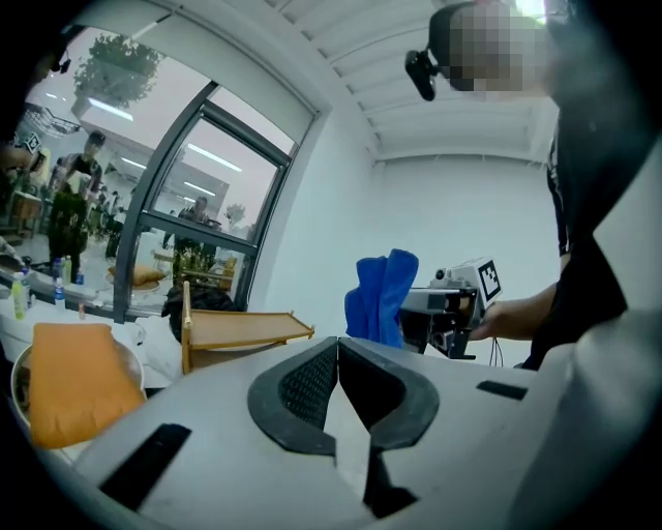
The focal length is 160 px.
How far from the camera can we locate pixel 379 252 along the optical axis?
1.67 m

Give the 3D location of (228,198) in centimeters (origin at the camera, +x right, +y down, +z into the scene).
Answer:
(-76.9, -47.5, 96.3)

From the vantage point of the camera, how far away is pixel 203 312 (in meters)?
0.64

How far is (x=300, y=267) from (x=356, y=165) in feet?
4.25

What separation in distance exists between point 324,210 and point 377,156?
1.27 m

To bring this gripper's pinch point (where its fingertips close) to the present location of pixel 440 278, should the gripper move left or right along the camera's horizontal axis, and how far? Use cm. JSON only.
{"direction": "right", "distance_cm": 17.4}

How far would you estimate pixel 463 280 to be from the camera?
0.621 ft

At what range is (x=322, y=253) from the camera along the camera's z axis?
1.38 metres

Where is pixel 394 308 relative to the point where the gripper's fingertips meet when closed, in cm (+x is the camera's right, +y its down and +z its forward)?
(6.0, -0.3, 5.3)

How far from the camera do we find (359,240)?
6.023ft

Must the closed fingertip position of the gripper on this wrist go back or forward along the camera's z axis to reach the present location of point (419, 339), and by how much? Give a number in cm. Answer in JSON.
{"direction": "forward", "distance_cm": 10.3}

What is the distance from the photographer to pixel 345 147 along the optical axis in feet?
4.57

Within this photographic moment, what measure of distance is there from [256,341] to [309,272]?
2.494 feet

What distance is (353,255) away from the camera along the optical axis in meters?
1.76

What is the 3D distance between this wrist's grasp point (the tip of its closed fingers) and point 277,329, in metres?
0.83

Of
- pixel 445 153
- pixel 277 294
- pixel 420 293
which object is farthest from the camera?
pixel 445 153

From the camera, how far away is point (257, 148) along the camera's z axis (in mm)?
999

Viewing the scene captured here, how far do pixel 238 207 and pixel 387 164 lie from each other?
73.64 inches

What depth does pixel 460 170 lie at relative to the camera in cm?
130.7

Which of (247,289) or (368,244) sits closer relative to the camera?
(247,289)

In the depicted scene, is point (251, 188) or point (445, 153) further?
point (445, 153)

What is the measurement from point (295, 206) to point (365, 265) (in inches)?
40.33

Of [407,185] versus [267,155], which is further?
[407,185]

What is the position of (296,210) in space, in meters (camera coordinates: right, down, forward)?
(-0.273, -0.386, 1.092)

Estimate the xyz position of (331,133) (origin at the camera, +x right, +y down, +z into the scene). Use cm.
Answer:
(-2.1, -120.8, 119.9)

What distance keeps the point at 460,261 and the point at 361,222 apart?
1.14 m

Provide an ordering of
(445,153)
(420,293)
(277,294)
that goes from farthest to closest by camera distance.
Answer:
(445,153) → (277,294) → (420,293)
